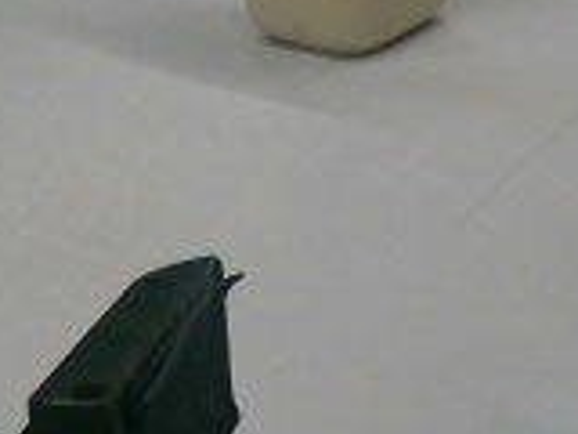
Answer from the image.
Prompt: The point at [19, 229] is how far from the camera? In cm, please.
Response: It's about 27.6 cm away.

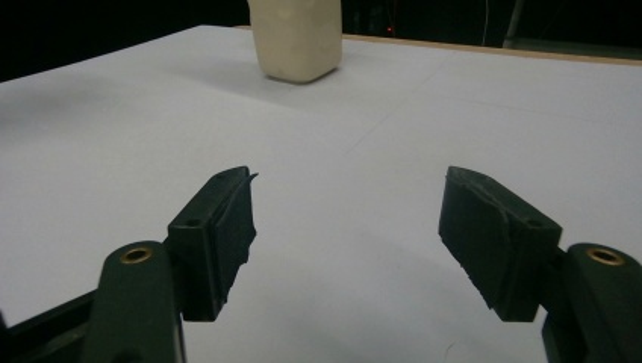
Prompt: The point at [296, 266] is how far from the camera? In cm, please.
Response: It's about 16.6 cm away.

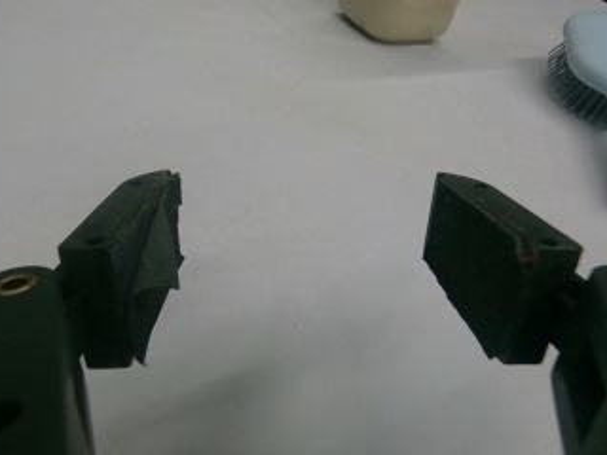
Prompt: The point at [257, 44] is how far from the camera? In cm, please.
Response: It's about 29.8 cm away.

